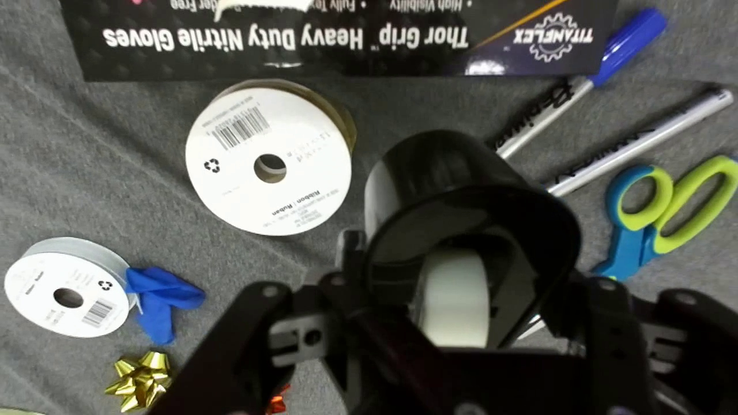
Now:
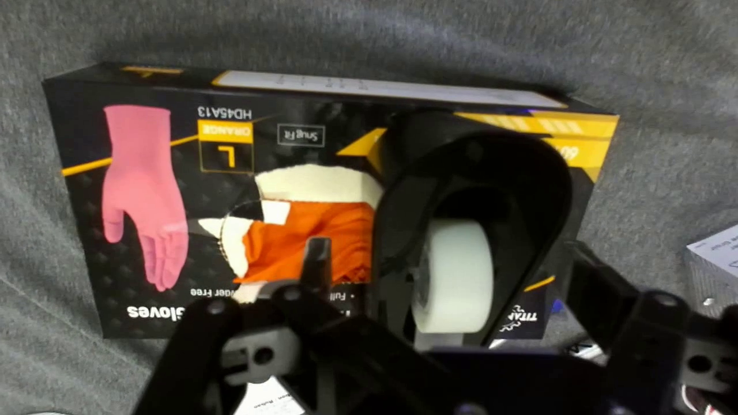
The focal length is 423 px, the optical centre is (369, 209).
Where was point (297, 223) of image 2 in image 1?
out of view
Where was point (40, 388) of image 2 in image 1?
[52, 207]
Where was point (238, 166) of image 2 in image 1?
out of view
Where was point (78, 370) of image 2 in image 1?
[85, 183]
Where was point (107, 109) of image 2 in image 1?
out of view
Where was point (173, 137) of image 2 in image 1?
out of view
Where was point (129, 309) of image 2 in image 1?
[105, 33]
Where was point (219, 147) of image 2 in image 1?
out of view
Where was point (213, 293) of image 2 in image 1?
[197, 2]
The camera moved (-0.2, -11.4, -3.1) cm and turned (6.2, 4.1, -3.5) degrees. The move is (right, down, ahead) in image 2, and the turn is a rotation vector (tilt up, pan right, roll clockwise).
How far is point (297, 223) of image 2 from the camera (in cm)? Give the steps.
Same point in image 1: out of view, so can't triangulate
Depth ≈ 19.8 cm
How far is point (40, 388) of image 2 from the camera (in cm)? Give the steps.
Same point in image 1: (52, 207)
Lens distortion: small
Without the rotation = (52, 207) rotated by (-6.2, -4.1, 3.5) degrees = (0, 233)
Shift in y = 233 - 388 = -155 px
Pixels from centre = 233 - 209 = 24 px
Depth = (focal length × move down - pixels from centre × move ahead) / shift = (423 × (-11.4) - 24 × (-3.1)) / (-155) = (-4822.2 - (-74.4)) / (-155) = -4747.8 / (-155) = 30.6 cm
